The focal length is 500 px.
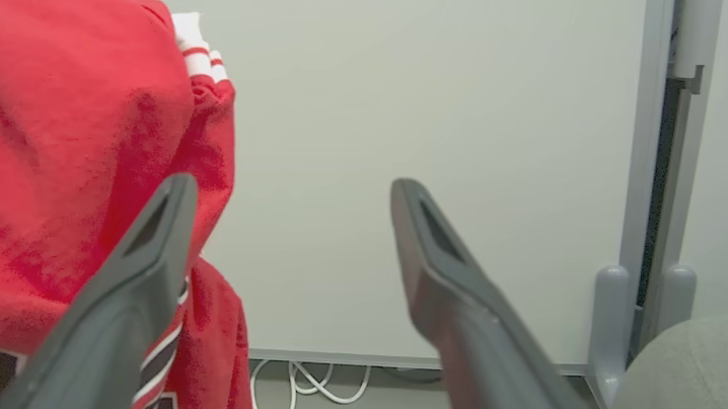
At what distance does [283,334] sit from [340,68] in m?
0.437

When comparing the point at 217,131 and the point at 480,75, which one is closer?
the point at 217,131

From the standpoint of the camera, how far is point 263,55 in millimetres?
633

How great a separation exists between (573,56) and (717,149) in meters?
0.211

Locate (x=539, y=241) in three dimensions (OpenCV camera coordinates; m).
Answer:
(0.234, 0.048, 0.709)

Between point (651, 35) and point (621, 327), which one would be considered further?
point (621, 327)

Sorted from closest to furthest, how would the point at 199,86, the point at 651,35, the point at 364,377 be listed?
the point at 199,86 → the point at 651,35 → the point at 364,377

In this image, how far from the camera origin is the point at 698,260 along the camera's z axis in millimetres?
705

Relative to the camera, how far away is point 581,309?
0.746 metres

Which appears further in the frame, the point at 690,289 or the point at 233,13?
the point at 690,289

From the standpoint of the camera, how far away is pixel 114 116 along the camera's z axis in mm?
128

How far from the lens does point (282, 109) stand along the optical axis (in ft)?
2.167

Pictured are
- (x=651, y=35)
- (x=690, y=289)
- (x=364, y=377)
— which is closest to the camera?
(x=651, y=35)

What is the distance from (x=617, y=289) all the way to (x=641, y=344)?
0.335 ft

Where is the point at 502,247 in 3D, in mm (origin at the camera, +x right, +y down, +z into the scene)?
(187, 58, 716)

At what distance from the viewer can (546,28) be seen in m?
0.599

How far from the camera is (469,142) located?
0.660 m

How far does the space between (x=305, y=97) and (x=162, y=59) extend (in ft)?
1.675

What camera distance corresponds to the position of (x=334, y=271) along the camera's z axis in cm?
75.4

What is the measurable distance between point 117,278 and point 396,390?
83.6 centimetres

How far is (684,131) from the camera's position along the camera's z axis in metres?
0.636

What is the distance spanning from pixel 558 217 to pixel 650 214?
0.375 feet

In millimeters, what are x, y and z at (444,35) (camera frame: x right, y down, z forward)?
(98, -207, 609)
